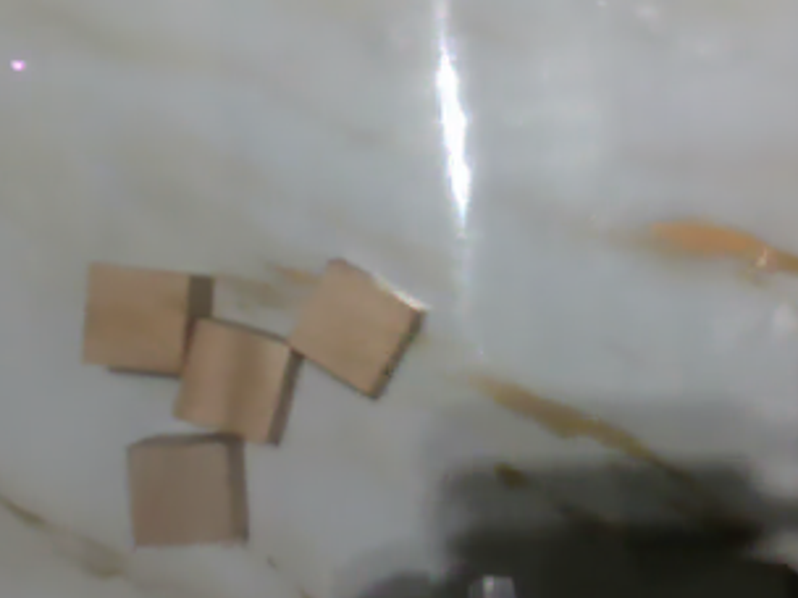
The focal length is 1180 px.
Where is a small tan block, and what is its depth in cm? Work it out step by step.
Pixel: (358, 323)
Edge pixels: (308, 299), (400, 354)
Size in the image = √((400 − 308)² + (354 − 299)²) = 107 px
Physical size ≈ 3.2 cm
Distance = focal length × physical size / size in the image = 1180 × 3.2 / 107 = 35.3 cm
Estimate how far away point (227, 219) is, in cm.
37.7
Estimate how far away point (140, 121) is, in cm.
37.7
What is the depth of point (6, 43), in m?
0.377
